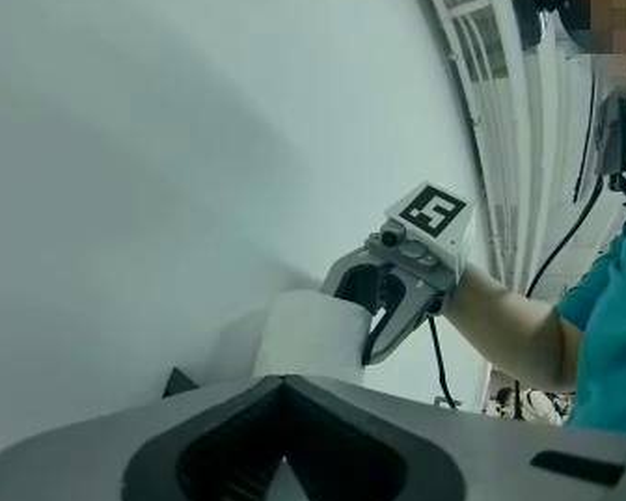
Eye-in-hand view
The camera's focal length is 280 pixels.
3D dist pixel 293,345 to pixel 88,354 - 6.1 inches
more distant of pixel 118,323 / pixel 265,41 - Pixel 265,41
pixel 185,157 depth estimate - 8.1 inches
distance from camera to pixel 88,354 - 5.9 inches
